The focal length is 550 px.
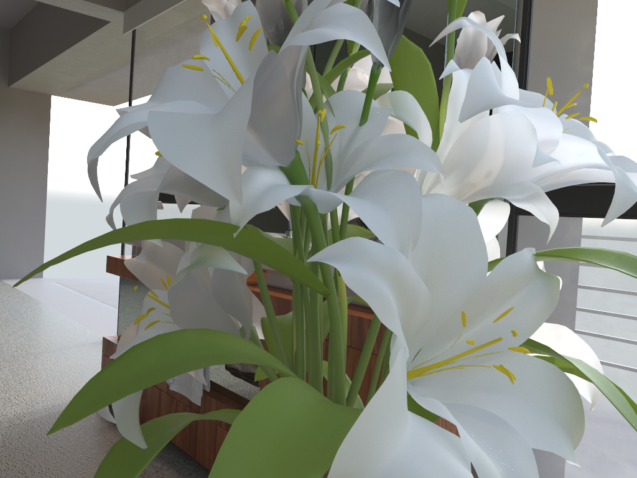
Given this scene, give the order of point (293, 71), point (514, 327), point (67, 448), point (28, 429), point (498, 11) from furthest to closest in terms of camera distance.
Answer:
1. point (28, 429)
2. point (67, 448)
3. point (498, 11)
4. point (514, 327)
5. point (293, 71)

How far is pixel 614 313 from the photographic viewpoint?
6.20 metres

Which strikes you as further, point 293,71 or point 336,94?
point 336,94

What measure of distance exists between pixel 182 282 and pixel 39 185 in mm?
7416

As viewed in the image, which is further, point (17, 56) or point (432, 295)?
point (17, 56)

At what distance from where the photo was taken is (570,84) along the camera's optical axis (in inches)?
224

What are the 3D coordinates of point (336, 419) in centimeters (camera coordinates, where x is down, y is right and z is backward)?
(10, 1, -29)

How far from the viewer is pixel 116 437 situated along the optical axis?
226cm

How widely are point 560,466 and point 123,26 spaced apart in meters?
5.29

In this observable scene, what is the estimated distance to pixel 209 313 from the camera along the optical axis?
41 cm

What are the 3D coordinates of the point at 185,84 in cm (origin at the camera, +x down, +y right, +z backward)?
(-11, -9, -39)

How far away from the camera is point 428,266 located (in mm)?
356

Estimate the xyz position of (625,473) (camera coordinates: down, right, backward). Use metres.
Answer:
(2.24, 2.87, -5.16)

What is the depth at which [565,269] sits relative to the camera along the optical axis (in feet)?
18.1

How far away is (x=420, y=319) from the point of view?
33 cm

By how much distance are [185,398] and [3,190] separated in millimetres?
5808

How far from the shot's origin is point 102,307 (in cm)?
518

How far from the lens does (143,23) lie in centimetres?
362

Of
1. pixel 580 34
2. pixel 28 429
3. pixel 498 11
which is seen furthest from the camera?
pixel 580 34

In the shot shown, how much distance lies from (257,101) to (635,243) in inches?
140

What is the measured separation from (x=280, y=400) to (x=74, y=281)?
7.29m

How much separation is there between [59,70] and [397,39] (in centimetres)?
610

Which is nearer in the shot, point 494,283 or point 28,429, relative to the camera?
point 494,283
